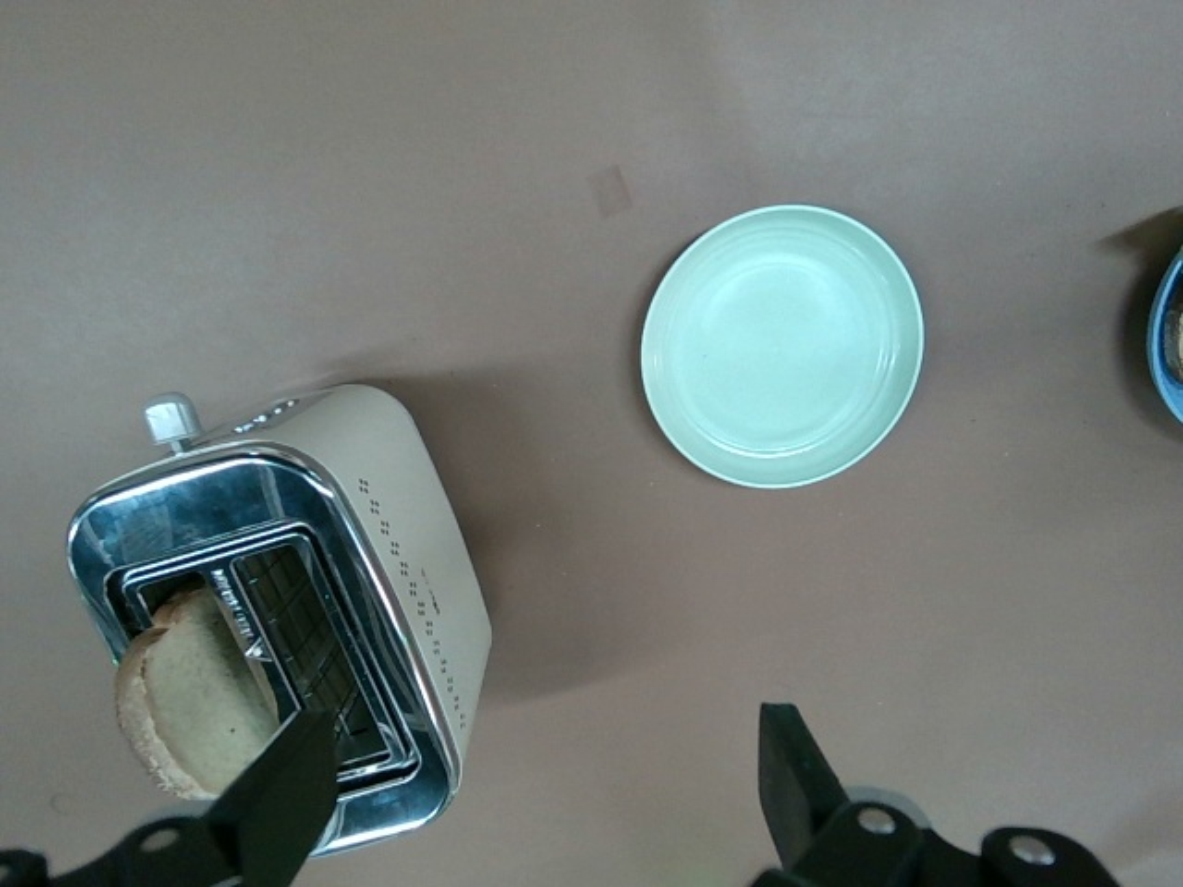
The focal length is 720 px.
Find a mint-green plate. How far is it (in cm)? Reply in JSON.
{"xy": [782, 342], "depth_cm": 51.5}
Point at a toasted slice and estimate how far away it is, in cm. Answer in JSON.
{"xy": [195, 712], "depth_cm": 36.0}
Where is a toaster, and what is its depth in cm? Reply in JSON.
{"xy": [305, 509], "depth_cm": 35.4}
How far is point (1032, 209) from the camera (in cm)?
50.2
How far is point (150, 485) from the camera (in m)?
0.351
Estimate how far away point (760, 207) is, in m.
0.496
